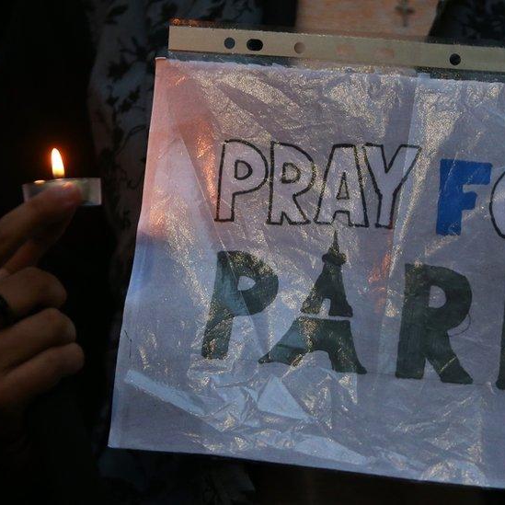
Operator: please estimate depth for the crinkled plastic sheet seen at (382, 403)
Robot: 27 in.
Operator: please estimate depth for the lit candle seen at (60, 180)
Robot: 26 in.
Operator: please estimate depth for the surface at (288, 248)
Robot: 27 in.
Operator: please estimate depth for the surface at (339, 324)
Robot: 27 in.
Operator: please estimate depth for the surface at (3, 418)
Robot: 27 in.
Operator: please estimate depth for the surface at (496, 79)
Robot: 27 in.
